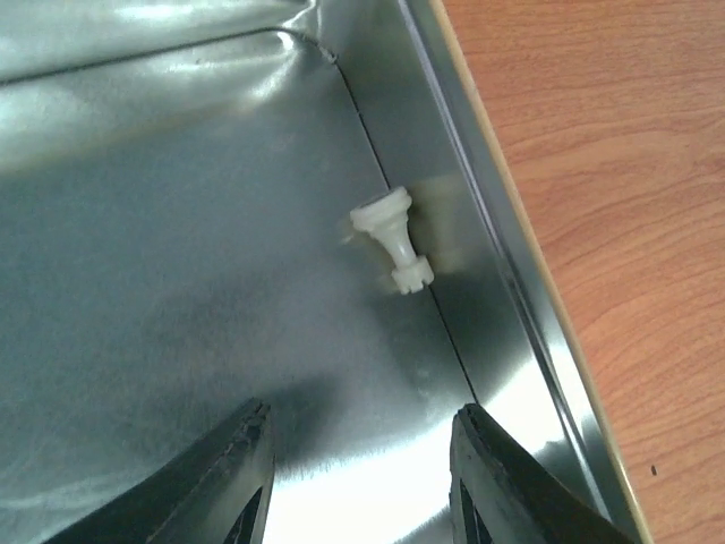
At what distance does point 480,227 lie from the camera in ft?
0.320

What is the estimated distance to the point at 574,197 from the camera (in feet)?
0.538

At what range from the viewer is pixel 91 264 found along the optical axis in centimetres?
11.1

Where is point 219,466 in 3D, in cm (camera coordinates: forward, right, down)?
(6.4, -2.1, 2.9)

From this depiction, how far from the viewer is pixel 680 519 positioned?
0.165m

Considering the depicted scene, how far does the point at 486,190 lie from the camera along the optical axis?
0.305ft

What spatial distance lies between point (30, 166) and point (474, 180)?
107mm

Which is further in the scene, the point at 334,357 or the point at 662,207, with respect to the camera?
the point at 662,207

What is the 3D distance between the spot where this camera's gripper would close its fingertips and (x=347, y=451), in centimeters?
3.6

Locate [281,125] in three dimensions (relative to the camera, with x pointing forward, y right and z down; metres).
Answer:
(0.129, -0.023, -0.042)

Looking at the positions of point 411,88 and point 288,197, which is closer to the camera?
point 411,88

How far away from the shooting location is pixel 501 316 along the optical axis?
4.10 inches

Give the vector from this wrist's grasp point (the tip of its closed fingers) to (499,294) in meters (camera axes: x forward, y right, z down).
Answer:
(0.006, 0.030, -0.027)

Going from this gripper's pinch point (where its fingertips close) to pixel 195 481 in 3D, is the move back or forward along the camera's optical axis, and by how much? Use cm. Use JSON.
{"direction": "back", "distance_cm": 3.7}

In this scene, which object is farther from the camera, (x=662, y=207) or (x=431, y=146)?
(x=662, y=207)

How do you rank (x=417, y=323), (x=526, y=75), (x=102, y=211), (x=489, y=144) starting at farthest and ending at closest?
(x=526, y=75)
(x=417, y=323)
(x=102, y=211)
(x=489, y=144)

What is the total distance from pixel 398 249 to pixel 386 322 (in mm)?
23

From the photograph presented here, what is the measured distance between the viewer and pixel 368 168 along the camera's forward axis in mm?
136

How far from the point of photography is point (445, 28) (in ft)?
0.298

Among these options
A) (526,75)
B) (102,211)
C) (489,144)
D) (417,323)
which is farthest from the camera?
(526,75)

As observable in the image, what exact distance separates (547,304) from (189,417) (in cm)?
9.2

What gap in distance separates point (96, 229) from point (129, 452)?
5.7cm

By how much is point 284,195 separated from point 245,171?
0.042ft

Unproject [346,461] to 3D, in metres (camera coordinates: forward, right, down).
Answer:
(0.125, -0.005, 0.054)

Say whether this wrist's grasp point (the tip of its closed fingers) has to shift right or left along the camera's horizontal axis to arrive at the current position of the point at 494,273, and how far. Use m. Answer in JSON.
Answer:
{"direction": "right", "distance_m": 0.028}

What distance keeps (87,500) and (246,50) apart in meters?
0.125

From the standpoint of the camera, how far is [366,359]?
13.0cm
